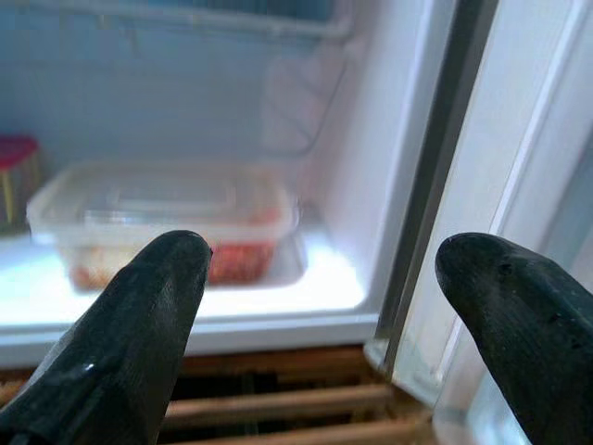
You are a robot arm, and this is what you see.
| extra depth of the spot at <445, 400> over the spot at <522, 296> | 96 mm |
| the spot at <176, 327> to the spot at <445, 400> straight line | 140 mm |
| the spot at <513, 151> range from camera | 160 mm |
| nearer item, the spot at <459, 14> vs the spot at <219, 295> | The spot at <459, 14> |
